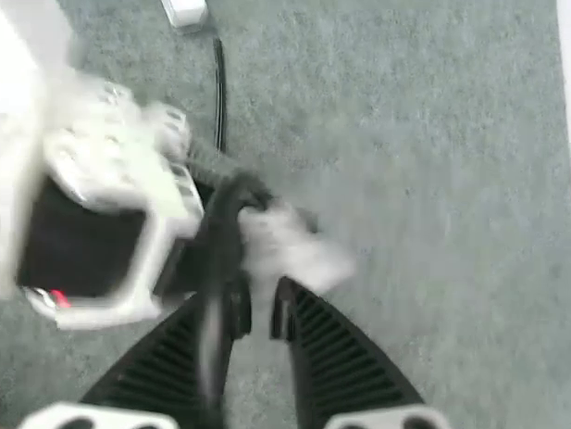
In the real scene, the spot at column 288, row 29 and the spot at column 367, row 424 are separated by 293 mm, point to point.
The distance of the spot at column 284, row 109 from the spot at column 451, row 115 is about 153 mm.
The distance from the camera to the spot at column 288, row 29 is 309 mm.
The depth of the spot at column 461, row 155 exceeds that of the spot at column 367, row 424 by 295 mm.
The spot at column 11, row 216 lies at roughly 97 mm from the camera.
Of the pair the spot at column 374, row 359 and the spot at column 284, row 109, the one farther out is the spot at column 284, row 109.
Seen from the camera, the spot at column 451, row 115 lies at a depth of 362 mm.
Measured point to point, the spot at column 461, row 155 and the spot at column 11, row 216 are 351 mm apart.
